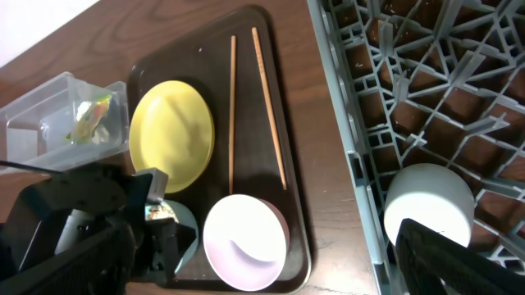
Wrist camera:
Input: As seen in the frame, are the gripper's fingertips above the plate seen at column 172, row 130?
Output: no
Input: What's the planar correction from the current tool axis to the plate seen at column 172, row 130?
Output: 15.2 cm left and 9.4 cm down
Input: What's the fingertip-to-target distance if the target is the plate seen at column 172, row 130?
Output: around 39.7 cm
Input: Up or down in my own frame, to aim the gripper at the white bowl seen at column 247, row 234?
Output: down
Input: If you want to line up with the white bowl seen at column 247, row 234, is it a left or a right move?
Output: left
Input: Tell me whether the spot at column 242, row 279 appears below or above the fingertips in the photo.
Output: below
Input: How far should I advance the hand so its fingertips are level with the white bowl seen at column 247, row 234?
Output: around 22.3 cm
